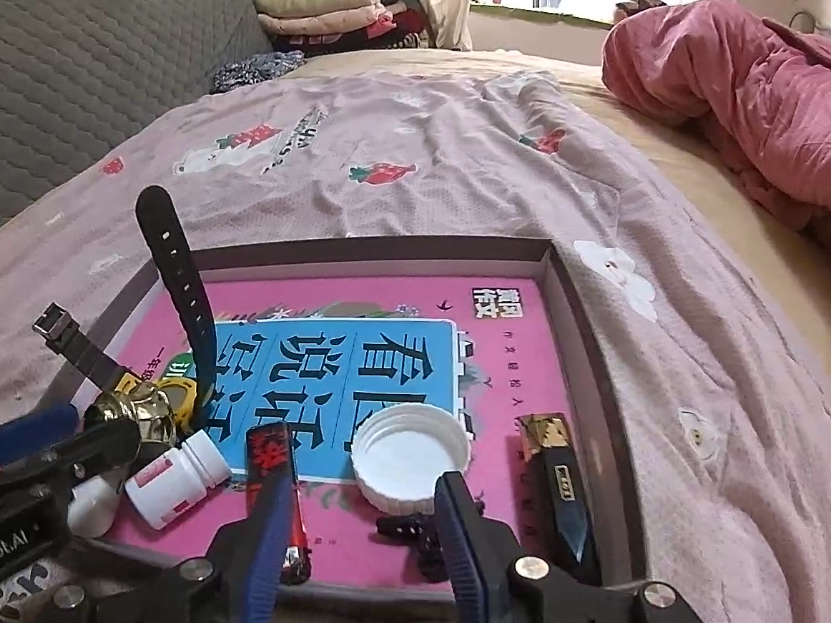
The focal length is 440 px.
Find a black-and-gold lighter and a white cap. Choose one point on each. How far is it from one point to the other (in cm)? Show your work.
Black-and-gold lighter: pixel (556, 480), depth ≈ 15.5 cm
White cap: pixel (411, 457), depth ≈ 18.8 cm
Gap across the image ≈ 5.4 cm
Depth gap = 18.8 − 15.5 = 3.3 cm
Straight-line distance = √(gap across the image² + depth gap²) = √(5.4² + 3.3²) = 6.3 cm
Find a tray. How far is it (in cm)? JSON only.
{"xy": [371, 247], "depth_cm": 29.3}
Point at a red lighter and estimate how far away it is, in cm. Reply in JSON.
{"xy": [270, 457], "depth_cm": 19.2}
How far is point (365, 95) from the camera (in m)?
0.660
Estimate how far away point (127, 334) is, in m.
0.286
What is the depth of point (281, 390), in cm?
23.4
